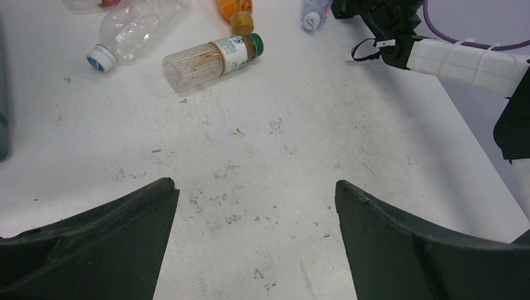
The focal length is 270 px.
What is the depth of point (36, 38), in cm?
37.1
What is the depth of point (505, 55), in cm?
37.3
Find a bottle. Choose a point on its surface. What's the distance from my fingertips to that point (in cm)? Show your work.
Where the fingertips would meet: at (254, 184), depth ≈ 14.9 cm
Bottle: at (199, 64), depth ≈ 39.4 cm
Forward = object depth - fingertip depth = 39.4 - 14.9 = 24.5 cm
Right of the fingertips ≈ -8.8 cm
Down from the fingertips ≈ -14.7 cm
Total distance = √(forward² + right² + down²) = √(24.5² + (-8.8)² + (-14.7)²) = 29.9 cm
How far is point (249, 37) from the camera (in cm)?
44.9
